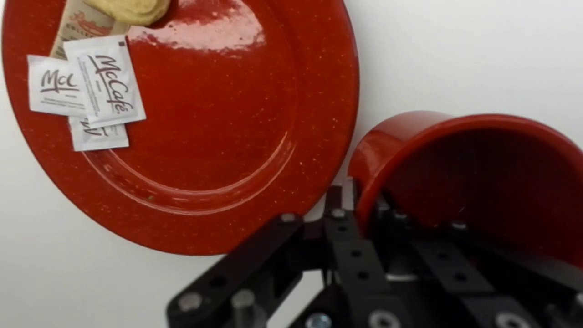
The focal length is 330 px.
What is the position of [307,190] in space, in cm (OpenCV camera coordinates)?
(1.1, 1.8, 24.3)

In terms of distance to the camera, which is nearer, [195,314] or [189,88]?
[195,314]

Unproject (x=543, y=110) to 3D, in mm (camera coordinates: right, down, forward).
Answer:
(167, -36, 222)

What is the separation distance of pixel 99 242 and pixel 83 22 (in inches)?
7.37

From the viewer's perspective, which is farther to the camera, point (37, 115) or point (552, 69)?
point (37, 115)

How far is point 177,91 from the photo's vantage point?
0.25m

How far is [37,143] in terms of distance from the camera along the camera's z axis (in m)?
0.26

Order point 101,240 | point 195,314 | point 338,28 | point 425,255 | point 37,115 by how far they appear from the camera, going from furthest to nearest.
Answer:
1. point 101,240
2. point 37,115
3. point 338,28
4. point 425,255
5. point 195,314

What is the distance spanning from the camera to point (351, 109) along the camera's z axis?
0.715 ft

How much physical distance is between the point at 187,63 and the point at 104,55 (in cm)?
6.0

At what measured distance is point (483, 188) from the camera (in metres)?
0.21

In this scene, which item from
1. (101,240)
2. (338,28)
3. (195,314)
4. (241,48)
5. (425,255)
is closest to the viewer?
(195,314)

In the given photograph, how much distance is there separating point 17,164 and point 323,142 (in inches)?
10.61

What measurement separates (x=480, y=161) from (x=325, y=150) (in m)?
0.10

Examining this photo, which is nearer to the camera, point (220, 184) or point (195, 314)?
point (195, 314)

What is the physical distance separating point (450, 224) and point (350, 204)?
0.04 meters

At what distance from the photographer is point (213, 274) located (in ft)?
0.31

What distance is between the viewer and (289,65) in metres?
0.23

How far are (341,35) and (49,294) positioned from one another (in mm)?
367

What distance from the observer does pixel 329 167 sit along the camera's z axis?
23.3cm

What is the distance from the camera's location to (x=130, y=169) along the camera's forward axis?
27.8 cm

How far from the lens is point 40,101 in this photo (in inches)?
10.02

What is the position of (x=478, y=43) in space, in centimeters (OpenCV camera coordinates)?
(12.1, -7.9, 21.6)
